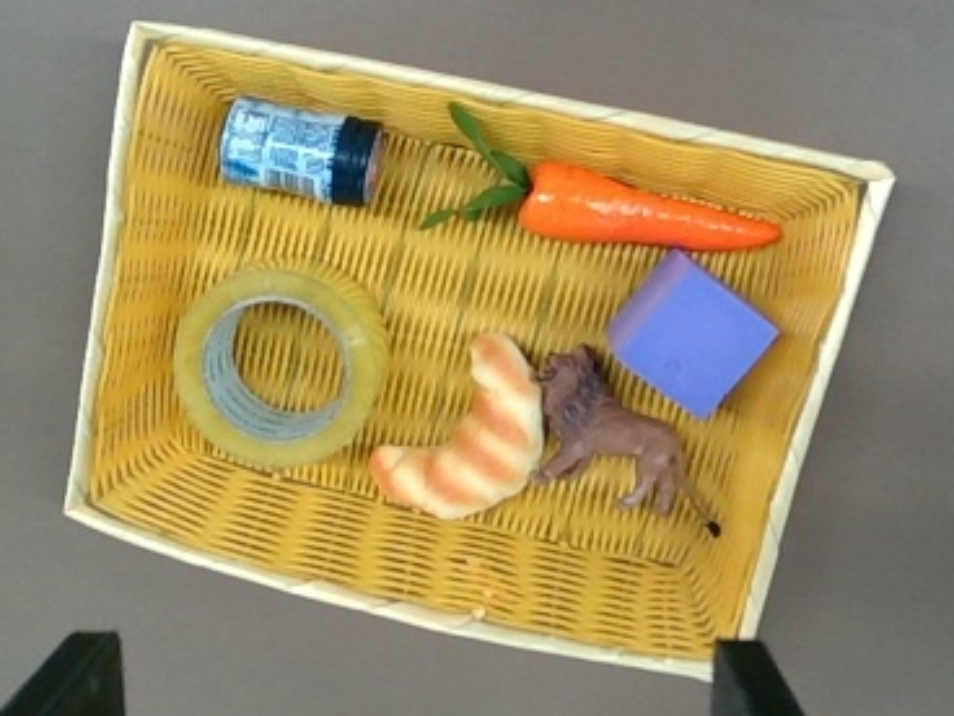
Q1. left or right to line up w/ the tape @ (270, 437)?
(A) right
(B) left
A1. (B)

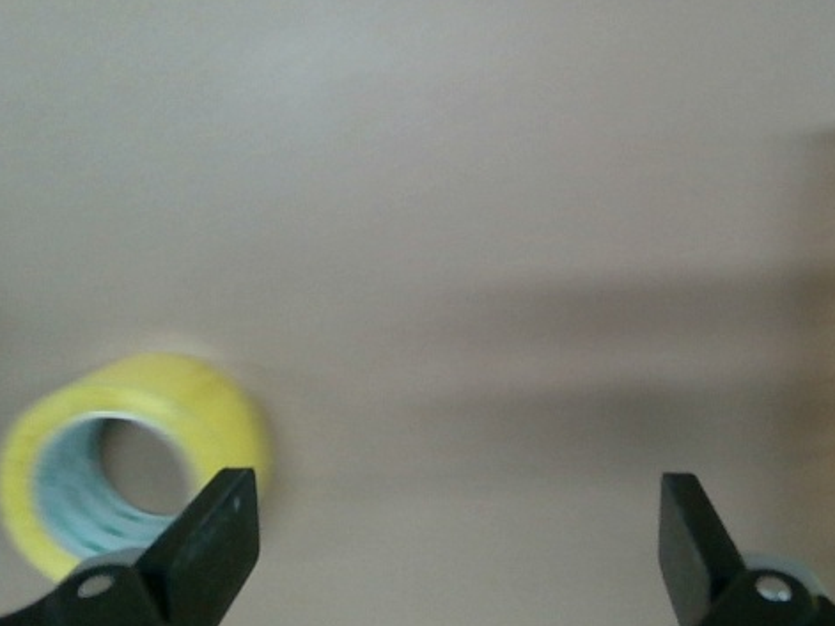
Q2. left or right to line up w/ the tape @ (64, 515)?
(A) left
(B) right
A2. (A)

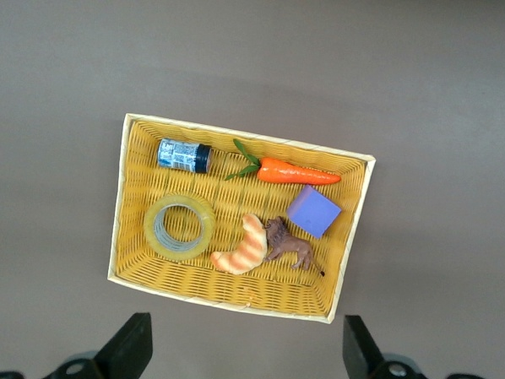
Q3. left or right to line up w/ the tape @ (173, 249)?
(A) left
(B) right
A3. (A)

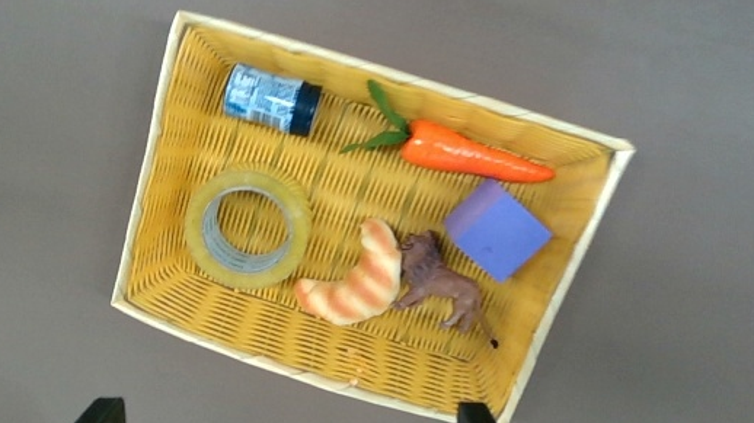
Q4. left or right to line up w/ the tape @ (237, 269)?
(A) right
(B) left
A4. (B)

